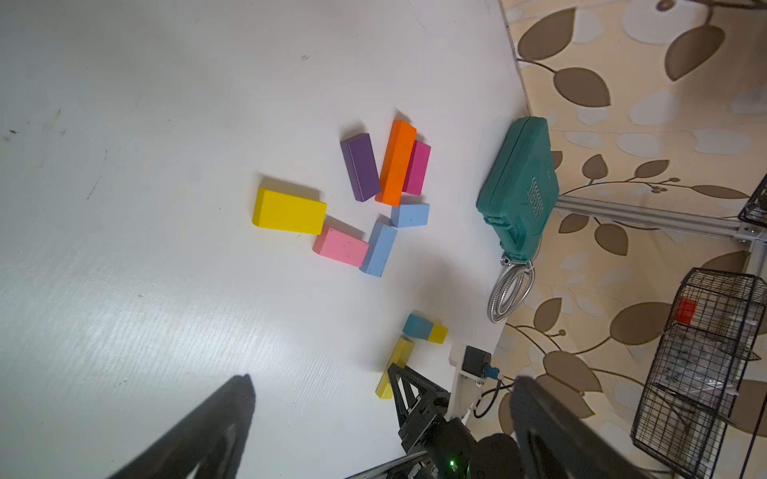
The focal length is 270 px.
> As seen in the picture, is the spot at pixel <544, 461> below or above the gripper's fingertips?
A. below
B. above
A
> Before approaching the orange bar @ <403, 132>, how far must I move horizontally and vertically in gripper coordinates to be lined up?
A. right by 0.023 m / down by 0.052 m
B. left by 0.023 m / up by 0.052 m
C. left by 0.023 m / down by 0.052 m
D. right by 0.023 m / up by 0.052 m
D
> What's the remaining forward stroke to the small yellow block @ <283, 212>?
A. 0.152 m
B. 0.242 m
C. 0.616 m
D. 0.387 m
A
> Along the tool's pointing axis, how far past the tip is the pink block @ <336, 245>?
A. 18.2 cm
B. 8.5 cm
A
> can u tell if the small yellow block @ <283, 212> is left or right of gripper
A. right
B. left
B
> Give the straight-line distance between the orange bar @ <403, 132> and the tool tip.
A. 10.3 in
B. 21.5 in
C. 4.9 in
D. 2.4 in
A
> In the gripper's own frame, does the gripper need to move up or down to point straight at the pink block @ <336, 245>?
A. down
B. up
A
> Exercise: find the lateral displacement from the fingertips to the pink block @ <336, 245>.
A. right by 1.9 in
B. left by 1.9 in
B
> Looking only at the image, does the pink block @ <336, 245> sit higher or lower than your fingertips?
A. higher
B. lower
A
